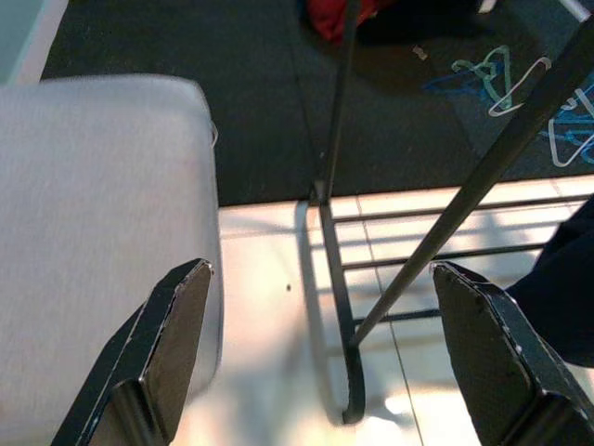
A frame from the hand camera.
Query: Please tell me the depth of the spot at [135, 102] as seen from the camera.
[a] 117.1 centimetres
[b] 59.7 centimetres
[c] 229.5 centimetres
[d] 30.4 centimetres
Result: b
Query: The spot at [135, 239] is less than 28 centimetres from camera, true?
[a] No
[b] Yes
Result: a
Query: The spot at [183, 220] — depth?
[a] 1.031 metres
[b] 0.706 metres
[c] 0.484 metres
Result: c
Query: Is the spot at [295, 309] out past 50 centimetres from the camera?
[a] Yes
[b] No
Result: a
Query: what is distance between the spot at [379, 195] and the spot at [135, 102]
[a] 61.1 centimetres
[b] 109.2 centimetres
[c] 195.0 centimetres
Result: a
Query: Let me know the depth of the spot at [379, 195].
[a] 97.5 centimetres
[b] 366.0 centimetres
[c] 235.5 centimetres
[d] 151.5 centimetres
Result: a
